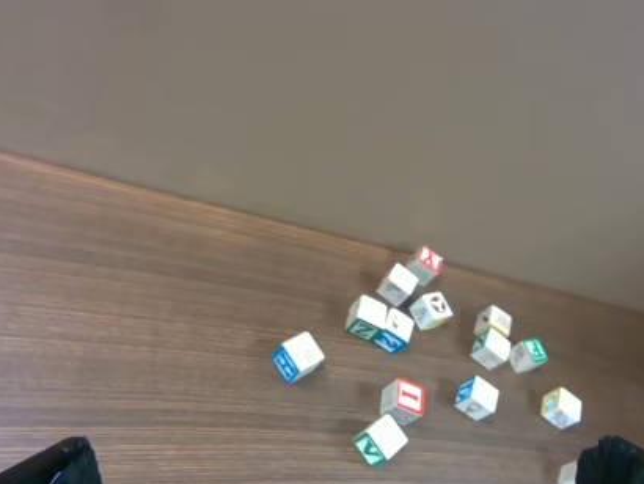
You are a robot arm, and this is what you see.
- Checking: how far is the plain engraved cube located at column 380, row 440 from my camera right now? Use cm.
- approximately 43.7 cm
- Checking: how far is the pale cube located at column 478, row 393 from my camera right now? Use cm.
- approximately 52.1 cm
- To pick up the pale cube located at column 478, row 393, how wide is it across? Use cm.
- approximately 4.2 cm
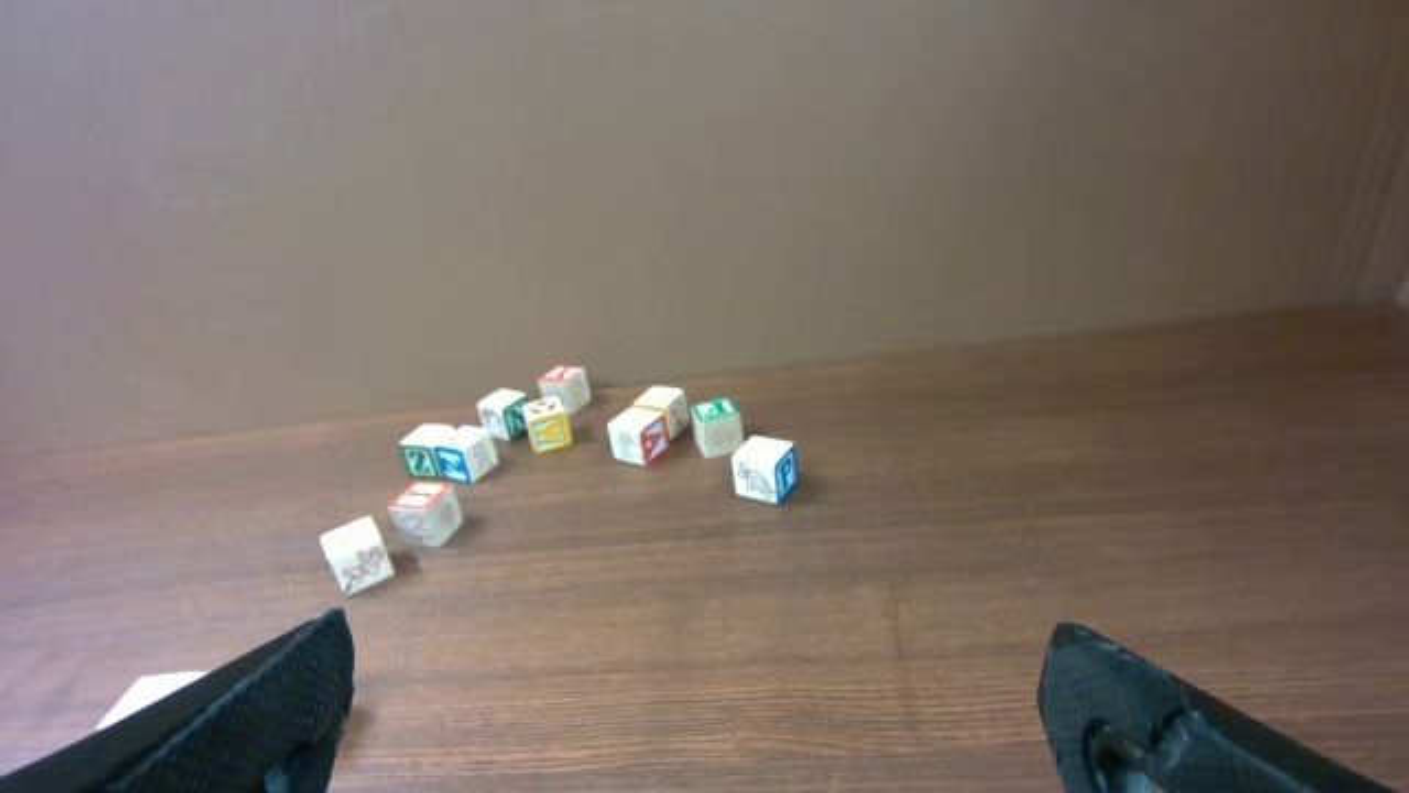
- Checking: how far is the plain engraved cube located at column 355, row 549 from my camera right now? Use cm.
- approximately 41.6 cm
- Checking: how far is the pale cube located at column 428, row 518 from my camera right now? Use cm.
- approximately 44.9 cm
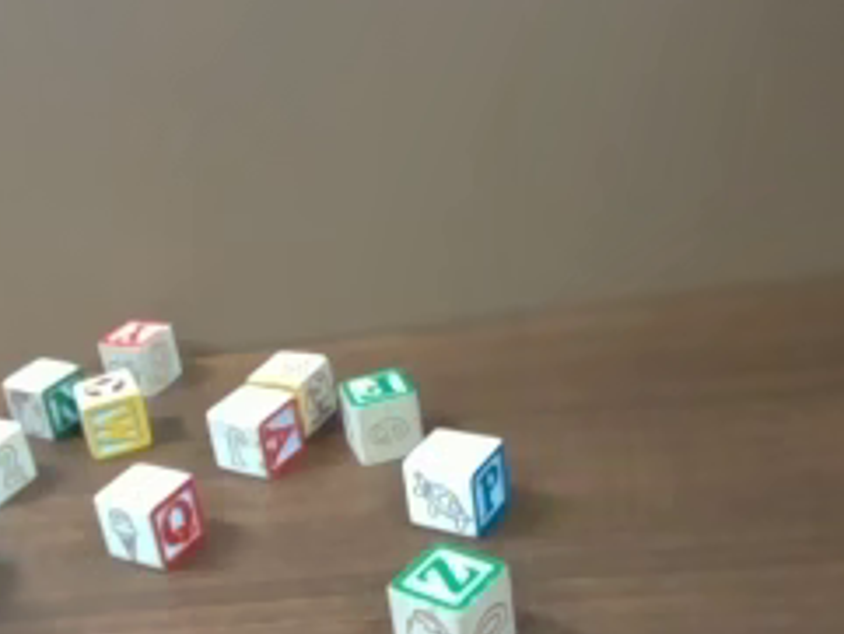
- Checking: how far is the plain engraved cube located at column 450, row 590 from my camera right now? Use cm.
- approximately 37.2 cm
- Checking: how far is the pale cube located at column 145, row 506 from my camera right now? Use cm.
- approximately 45.6 cm
